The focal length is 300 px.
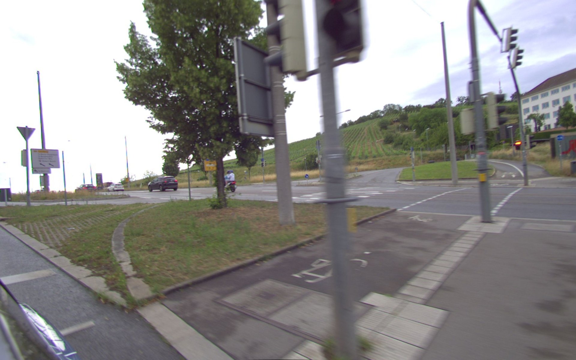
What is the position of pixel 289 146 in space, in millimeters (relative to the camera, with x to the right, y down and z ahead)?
(155, -831, 7873)

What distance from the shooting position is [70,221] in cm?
1037

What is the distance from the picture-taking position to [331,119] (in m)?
2.33

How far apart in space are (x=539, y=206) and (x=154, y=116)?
494 inches

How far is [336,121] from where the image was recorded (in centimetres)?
232

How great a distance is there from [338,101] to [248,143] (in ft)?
26.5

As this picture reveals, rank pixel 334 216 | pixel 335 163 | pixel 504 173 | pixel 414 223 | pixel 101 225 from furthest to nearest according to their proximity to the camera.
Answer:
pixel 504 173 > pixel 101 225 > pixel 334 216 > pixel 414 223 > pixel 335 163

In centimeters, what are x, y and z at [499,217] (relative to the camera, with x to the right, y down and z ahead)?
(520, 92, 721)

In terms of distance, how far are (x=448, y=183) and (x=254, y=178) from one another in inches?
1116

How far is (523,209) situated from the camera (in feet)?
27.9

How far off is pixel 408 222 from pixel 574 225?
121 inches

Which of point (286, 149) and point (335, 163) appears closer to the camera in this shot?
point (335, 163)

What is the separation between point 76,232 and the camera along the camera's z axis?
8.27 m

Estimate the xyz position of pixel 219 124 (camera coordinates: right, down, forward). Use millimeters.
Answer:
(-2064, -1719, 9684)

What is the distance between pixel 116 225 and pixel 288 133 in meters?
5.86

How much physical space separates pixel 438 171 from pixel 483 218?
28.0m

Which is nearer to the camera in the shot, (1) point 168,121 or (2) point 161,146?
(1) point 168,121

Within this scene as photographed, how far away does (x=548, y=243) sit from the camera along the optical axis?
4.85 meters

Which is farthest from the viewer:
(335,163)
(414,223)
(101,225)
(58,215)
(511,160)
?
(511,160)

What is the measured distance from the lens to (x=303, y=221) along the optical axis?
25.8 ft

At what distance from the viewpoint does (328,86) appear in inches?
91.8

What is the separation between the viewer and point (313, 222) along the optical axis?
778cm

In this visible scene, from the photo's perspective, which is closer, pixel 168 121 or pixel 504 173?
pixel 168 121
